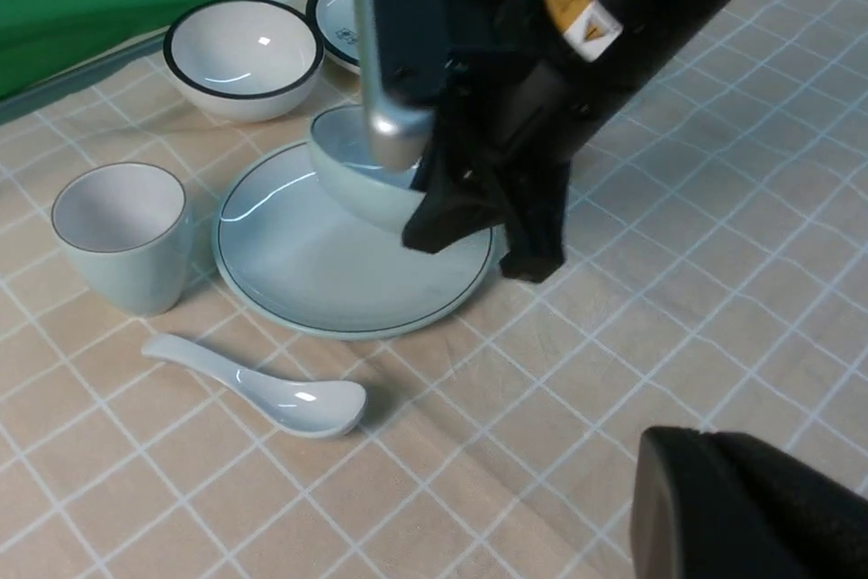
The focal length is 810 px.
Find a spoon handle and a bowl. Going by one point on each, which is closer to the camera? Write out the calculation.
Spoon handle: at (166, 347), depth ≈ 46.3 cm
Bowl: at (241, 43), depth ≈ 61.7 cm
Comparison: 46.3 < 61.7
Closer to the camera: spoon handle
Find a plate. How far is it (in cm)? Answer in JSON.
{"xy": [318, 268], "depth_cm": 51.2}
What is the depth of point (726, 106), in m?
0.640
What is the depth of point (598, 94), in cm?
29.2
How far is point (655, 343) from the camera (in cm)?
48.7
